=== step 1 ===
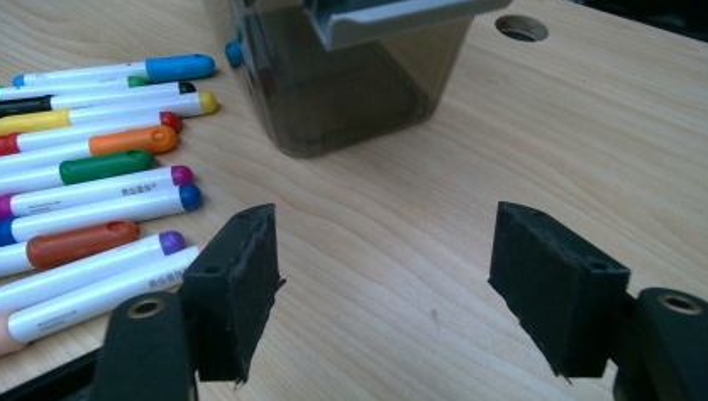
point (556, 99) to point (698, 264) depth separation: 82 millimetres
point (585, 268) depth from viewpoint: 68 millimetres
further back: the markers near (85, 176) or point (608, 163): Point (608, 163)
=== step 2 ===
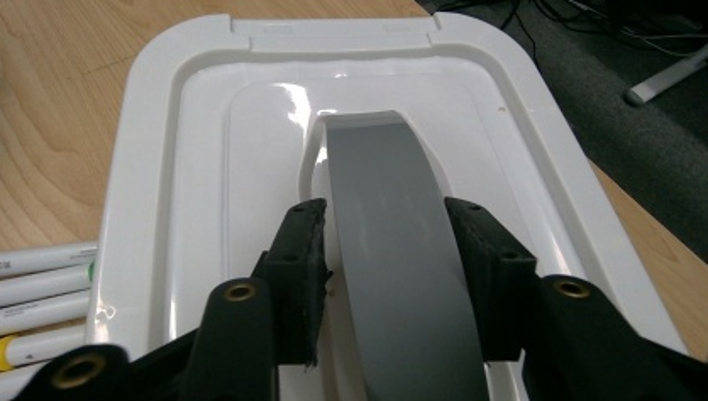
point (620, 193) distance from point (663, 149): 1220 millimetres
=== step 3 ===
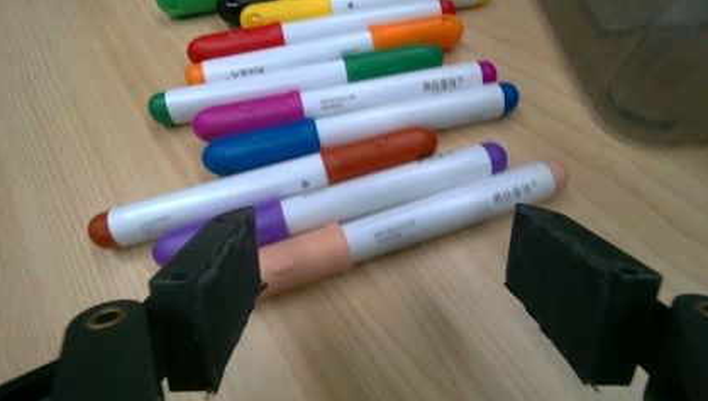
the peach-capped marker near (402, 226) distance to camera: 130 millimetres
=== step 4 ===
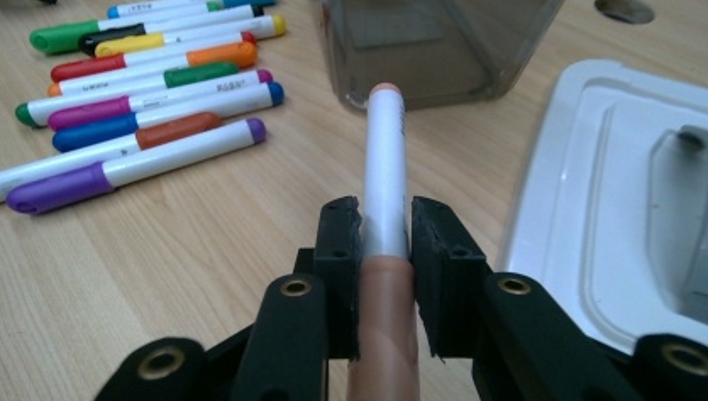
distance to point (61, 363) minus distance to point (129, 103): -70 millimetres
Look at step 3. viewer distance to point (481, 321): 126 millimetres
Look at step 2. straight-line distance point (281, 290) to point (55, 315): 205 millimetres
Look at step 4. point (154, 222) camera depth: 195 millimetres
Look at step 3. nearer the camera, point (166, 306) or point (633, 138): Point (166, 306)
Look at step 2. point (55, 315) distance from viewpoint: 201 millimetres
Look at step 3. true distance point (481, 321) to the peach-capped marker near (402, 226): 42 millimetres
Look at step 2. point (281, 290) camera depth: 72 millimetres
